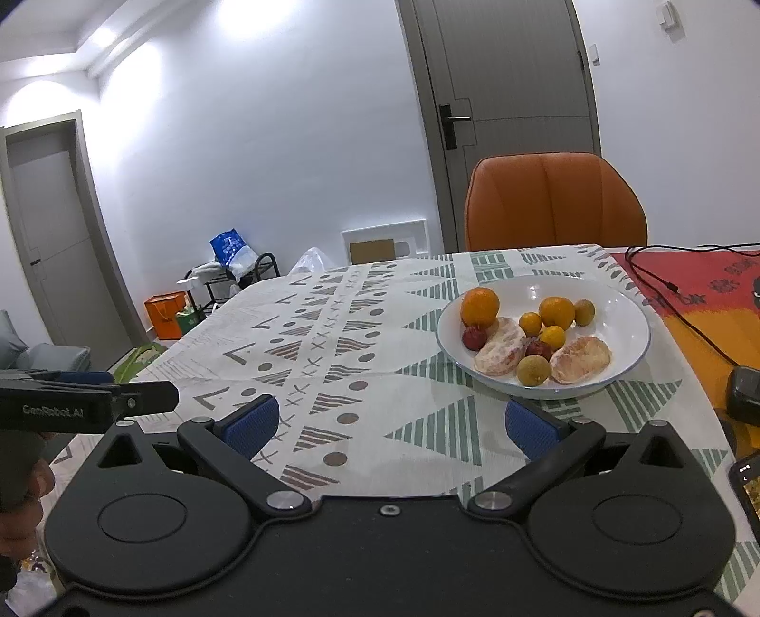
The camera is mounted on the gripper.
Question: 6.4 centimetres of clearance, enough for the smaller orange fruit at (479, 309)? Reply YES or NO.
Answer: YES

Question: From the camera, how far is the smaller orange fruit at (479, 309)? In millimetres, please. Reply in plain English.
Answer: The smaller orange fruit at (479, 309) is at a depth of 349 millimetres.

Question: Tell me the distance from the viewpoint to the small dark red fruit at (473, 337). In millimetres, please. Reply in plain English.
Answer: The range from the camera to the small dark red fruit at (473, 337) is 337 millimetres.

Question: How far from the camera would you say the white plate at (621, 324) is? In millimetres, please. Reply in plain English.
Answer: Relative to the camera, the white plate at (621, 324) sits at a depth of 297 millimetres.

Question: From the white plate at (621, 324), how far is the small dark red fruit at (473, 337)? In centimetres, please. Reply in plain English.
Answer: A straight line from the white plate at (621, 324) to the small dark red fruit at (473, 337) would be 15.3 centimetres long.

